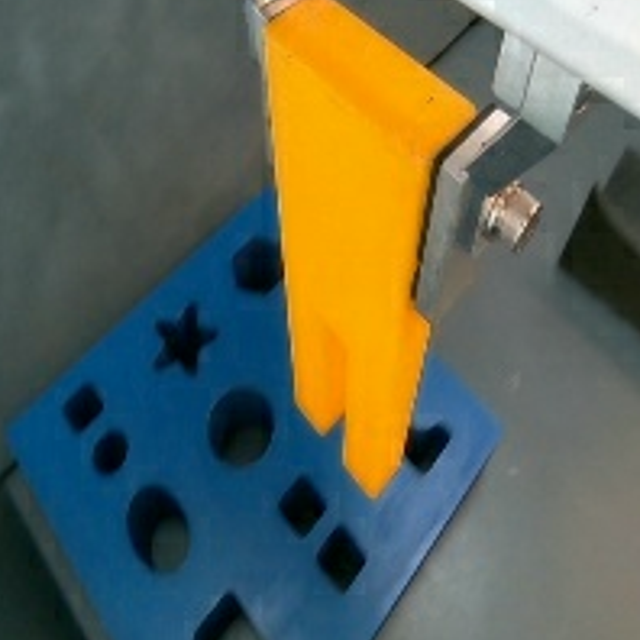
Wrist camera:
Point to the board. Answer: (x=121, y=496)
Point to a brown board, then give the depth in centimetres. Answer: This image doesn't seem to have a brown board in it.
